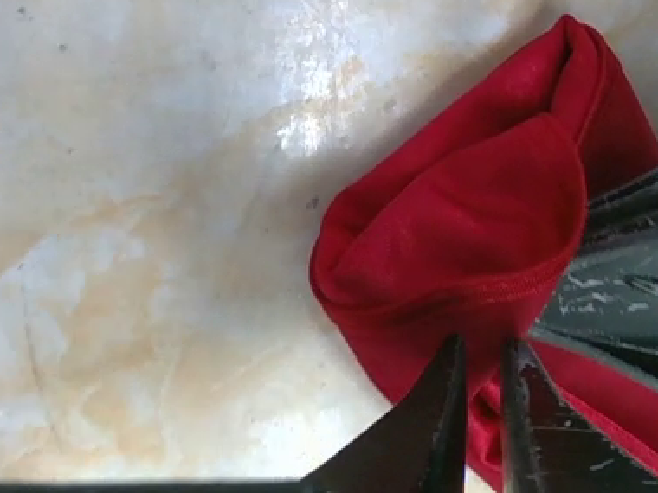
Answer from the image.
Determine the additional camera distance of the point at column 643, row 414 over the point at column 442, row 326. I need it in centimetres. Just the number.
5.8

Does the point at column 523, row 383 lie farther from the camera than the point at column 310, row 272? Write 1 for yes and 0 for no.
0

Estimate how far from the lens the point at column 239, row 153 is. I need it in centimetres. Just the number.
13.9

